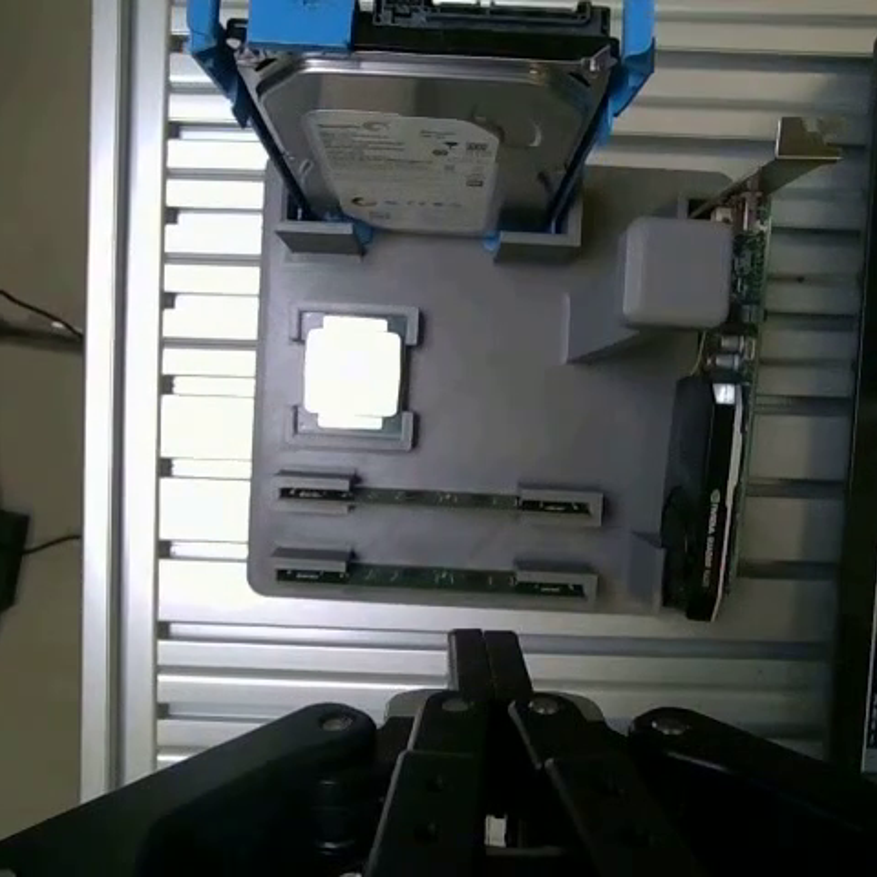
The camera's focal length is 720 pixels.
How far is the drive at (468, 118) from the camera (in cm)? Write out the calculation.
Physical span ≈ 11.1 cm
Edges: (237, 117), (612, 120)
Span in the image = √((612 − 237)² + (120 − 117)²) = 375 px
Distance from the camera = focal length × physical span ÷ span in the image = 720 × 11.1 ÷ 375 = 21.3 cm
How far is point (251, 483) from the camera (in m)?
0.340
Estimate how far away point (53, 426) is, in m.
1.176
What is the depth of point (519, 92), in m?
0.194
